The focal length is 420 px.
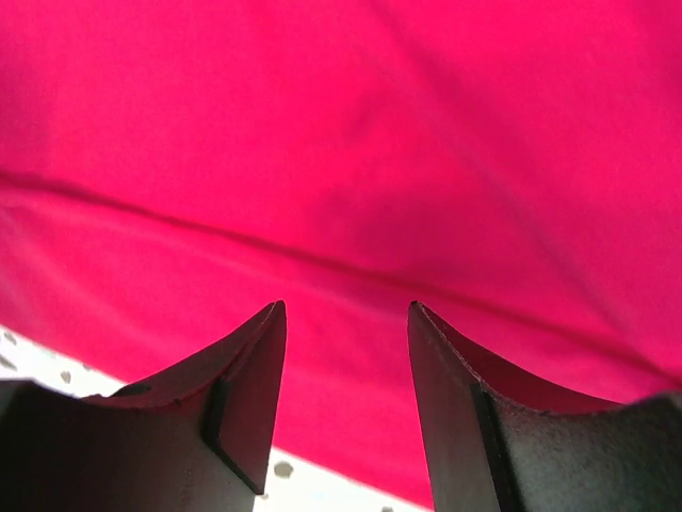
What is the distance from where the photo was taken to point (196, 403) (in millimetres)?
65

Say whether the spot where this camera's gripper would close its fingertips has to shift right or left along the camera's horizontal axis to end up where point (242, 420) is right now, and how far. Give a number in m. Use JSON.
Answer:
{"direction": "left", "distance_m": 0.022}

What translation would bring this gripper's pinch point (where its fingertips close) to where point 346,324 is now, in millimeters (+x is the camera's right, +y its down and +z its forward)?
(0, 11, 45)

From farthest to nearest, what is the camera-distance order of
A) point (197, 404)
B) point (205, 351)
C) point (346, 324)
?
point (346, 324), point (205, 351), point (197, 404)

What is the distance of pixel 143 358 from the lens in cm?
23.8

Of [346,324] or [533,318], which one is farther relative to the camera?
[346,324]

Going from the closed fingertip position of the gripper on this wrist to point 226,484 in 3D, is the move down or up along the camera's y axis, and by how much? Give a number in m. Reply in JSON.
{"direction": "down", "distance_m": 0.025}

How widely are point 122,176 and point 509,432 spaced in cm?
20.1

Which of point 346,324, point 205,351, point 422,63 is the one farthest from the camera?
point 346,324

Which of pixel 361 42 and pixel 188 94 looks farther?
pixel 188 94

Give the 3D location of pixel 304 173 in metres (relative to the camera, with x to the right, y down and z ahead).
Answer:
(-0.019, -0.037, 0.173)

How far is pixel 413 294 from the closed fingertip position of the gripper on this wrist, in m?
0.04

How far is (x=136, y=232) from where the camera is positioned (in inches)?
8.08

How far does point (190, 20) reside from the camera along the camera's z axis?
0.16 meters

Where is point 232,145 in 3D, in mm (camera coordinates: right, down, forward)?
(-49, -49, 177)

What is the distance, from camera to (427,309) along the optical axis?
0.13 meters

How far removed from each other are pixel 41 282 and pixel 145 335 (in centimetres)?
6.9

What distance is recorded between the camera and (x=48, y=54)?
0.597 ft

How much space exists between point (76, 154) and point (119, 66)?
51mm

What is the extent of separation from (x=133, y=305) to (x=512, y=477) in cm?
21.5

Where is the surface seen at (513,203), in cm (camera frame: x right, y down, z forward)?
(6.1, -2.2, 15.7)

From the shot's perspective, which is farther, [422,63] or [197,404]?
[422,63]

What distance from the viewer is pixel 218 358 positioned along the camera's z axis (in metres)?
0.09

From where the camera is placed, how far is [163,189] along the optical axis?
7.59 inches

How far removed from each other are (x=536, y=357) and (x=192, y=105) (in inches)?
7.05

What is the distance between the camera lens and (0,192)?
8.52 inches

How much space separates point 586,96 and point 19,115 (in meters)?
0.24
